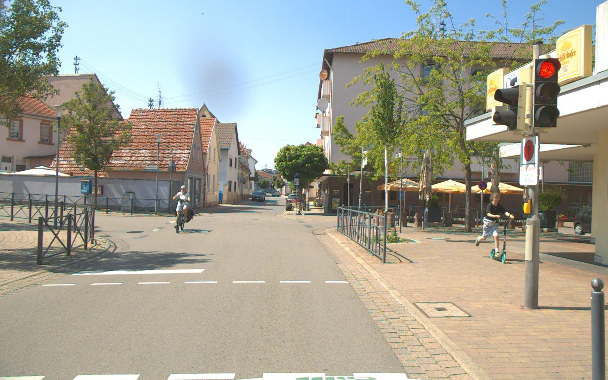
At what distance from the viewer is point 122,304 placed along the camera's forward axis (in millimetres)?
6676

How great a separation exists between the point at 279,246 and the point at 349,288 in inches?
270

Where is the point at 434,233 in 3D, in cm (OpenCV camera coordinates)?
(459, 161, 1861)

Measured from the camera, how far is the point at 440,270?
9442 millimetres

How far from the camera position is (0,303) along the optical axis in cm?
682

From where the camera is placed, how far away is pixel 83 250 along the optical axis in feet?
43.2

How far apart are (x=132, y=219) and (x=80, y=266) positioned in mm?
16066

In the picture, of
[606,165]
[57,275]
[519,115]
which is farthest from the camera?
[606,165]

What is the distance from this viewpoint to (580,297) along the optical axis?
22.9 feet

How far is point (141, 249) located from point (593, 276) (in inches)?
427

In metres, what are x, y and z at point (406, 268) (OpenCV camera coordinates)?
(1.87, 1.49, 9.77)

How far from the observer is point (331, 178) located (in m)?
40.4

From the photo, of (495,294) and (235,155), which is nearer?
(495,294)

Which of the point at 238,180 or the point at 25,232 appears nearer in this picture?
the point at 25,232

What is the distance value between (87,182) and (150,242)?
68.1 feet

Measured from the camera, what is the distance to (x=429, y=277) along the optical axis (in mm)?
8753

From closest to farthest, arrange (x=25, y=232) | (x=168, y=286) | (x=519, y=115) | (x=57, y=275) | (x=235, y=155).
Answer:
(x=519, y=115) < (x=168, y=286) < (x=57, y=275) < (x=25, y=232) < (x=235, y=155)

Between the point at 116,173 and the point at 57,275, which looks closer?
the point at 57,275

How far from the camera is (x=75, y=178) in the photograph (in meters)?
34.7

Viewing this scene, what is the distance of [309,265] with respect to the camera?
10366mm

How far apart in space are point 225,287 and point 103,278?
242 centimetres

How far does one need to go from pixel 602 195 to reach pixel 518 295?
16.7 feet

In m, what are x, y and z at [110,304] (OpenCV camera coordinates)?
(-2.60, 1.46, 6.67)
